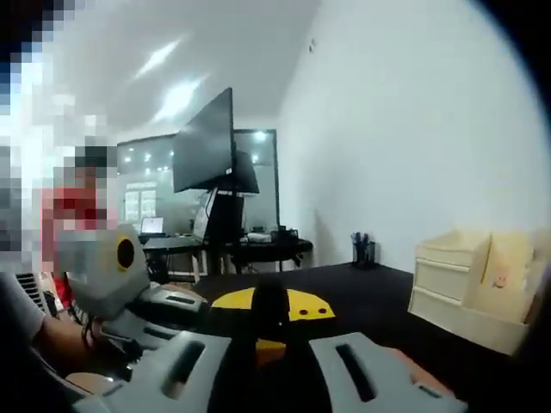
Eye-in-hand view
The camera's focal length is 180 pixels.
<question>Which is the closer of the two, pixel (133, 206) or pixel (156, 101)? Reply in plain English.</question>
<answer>Pixel (156, 101) is closer.</answer>
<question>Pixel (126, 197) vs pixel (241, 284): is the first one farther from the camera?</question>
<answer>yes</answer>
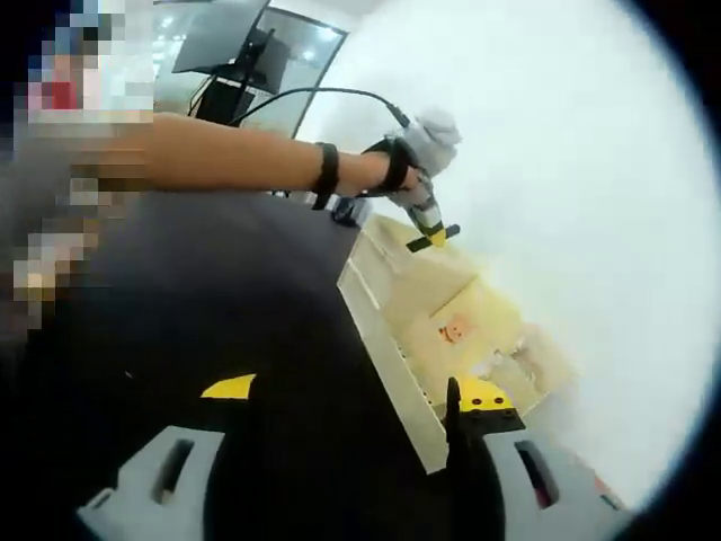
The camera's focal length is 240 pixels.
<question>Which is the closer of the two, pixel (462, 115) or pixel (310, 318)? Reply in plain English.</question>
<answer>Pixel (310, 318) is closer.</answer>
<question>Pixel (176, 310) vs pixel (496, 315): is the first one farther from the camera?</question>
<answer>no</answer>
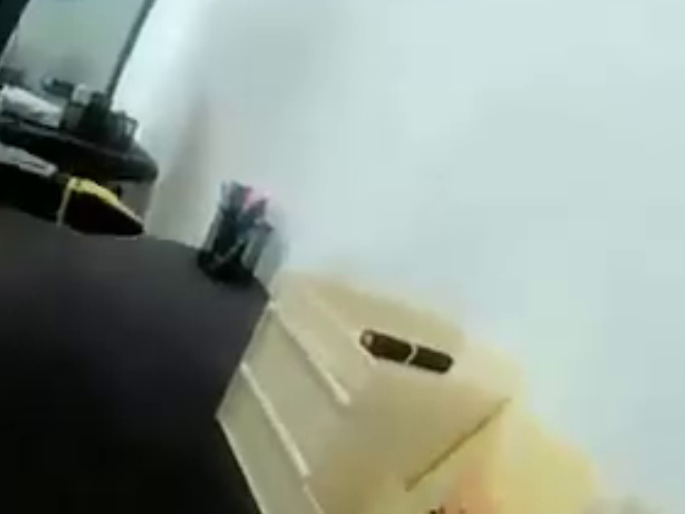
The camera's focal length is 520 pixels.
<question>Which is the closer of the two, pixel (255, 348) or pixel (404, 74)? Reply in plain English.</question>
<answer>Pixel (255, 348) is closer.</answer>
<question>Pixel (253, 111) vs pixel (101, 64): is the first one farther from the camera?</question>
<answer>no</answer>
